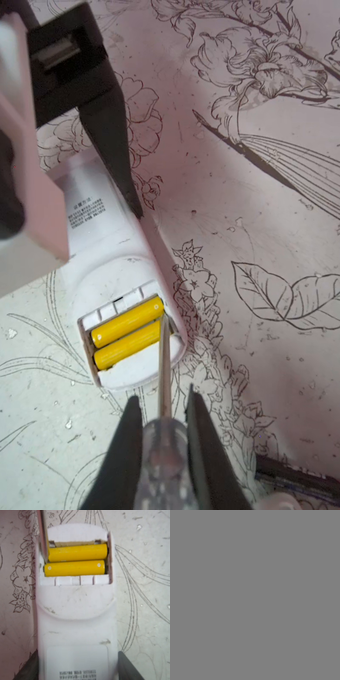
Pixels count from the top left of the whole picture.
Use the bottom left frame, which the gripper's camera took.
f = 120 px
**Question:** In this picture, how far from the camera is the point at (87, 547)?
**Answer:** Roughly 8.6 cm from the viewpoint.

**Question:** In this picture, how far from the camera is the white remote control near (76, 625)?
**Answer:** Roughly 8.3 cm from the viewpoint.

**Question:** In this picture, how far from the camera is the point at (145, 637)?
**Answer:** Roughly 10.1 cm from the viewpoint.

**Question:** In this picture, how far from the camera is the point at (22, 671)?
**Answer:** Roughly 7.3 cm from the viewpoint.

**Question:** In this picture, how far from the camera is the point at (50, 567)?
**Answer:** Roughly 8.5 cm from the viewpoint.

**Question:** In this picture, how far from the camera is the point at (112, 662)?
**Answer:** Roughly 8.5 cm from the viewpoint.

